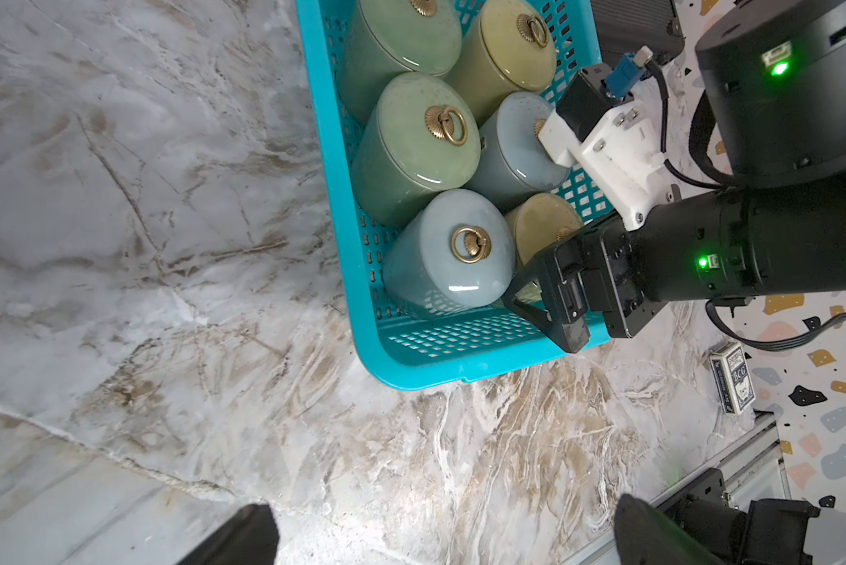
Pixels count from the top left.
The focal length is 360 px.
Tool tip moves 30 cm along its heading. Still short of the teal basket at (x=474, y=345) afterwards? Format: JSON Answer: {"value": false}
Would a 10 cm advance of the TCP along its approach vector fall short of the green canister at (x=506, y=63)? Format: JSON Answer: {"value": true}
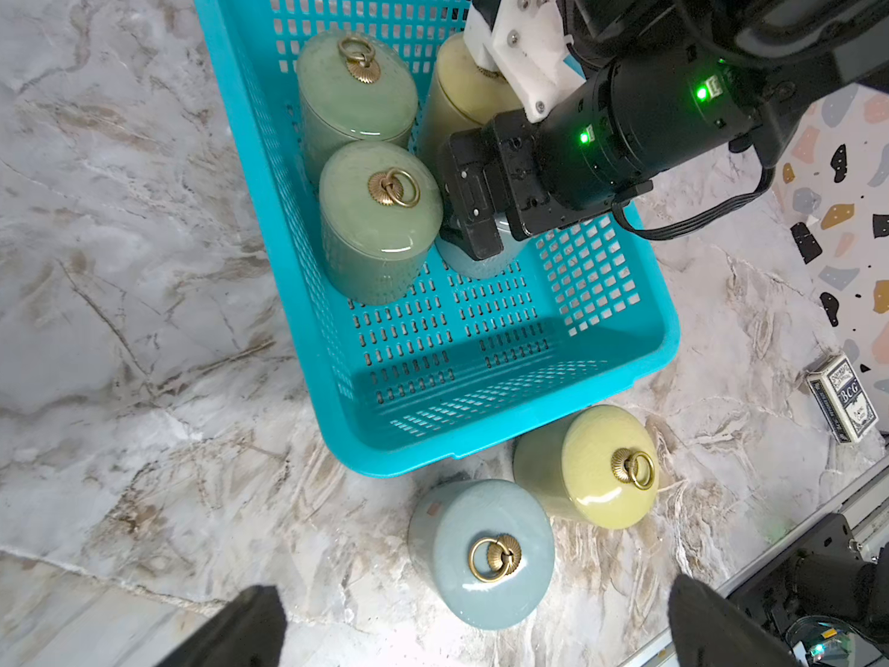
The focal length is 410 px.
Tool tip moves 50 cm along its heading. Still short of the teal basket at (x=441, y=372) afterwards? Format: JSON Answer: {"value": false}
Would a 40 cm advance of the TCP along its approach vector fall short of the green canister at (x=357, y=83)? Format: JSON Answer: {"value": false}
